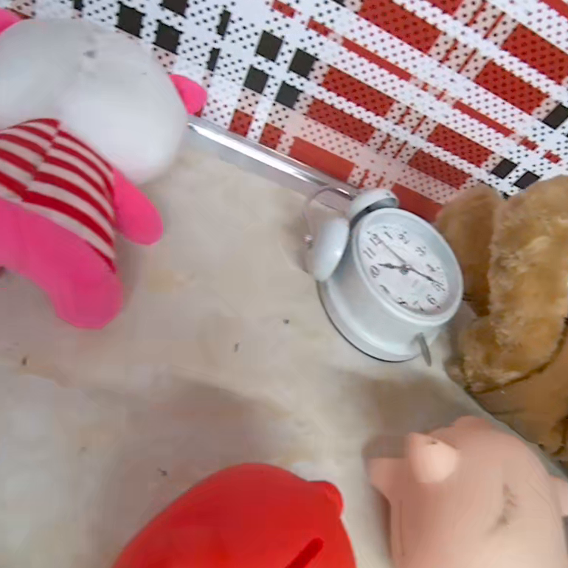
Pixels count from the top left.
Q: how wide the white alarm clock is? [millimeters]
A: about 114 millimetres
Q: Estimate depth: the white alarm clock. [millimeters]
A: about 399 millimetres
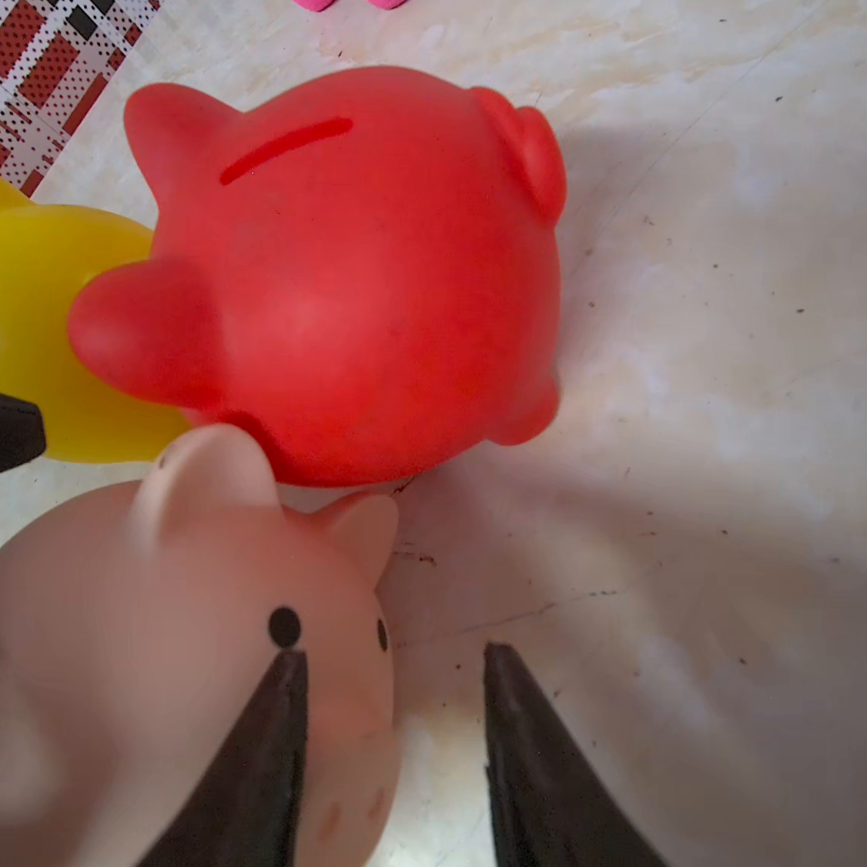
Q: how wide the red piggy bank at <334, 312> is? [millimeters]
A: about 100 millimetres
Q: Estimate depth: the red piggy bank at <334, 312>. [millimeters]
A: about 106 millimetres
